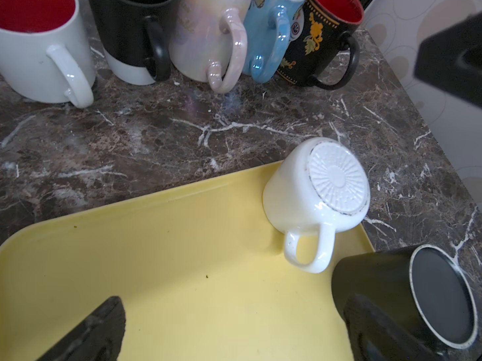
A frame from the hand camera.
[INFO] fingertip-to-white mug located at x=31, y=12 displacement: 8 inches to the left, 5 inches up, 8 inches forward
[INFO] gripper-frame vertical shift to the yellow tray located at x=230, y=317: 5 inches down
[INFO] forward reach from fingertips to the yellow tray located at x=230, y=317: 3 inches
